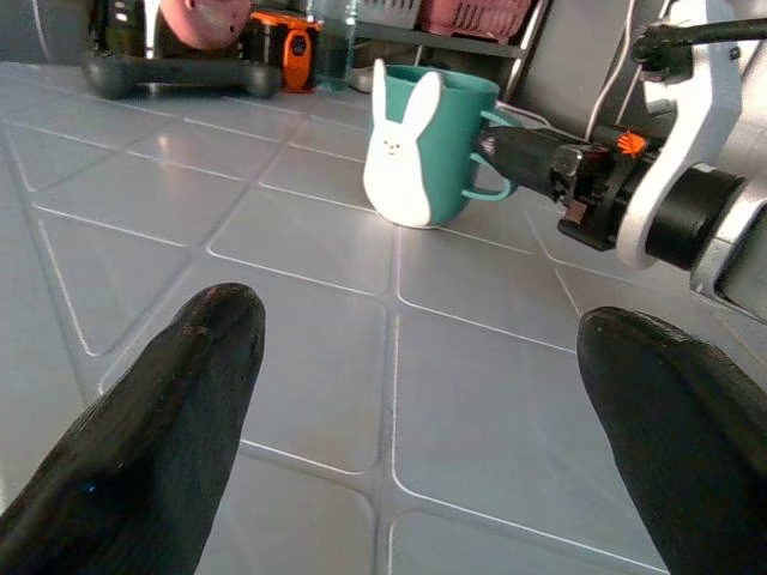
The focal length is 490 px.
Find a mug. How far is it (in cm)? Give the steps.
Position in the image: (426, 144)
Edge pixels: (433, 227), (447, 71)
Apparent size = sqrt((447 - 433)**2 + (227 - 71)**2) = 157 px
Physical size ~ 10.4 cm
Distance from the camera = focal length * physical size / apparent size = 490 * 10.4 / 157 = 32.5 cm
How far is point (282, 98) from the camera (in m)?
0.593
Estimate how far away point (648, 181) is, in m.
0.224
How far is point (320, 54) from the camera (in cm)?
66.5
